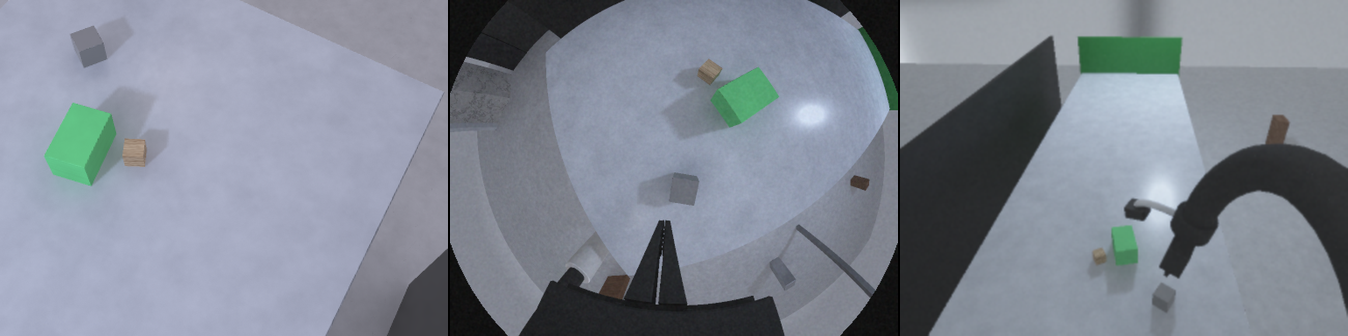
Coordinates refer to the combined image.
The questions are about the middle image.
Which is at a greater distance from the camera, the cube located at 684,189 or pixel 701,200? pixel 701,200
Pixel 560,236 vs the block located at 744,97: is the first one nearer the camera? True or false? false
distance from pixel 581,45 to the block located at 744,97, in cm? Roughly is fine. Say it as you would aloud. thirty-seven centimetres
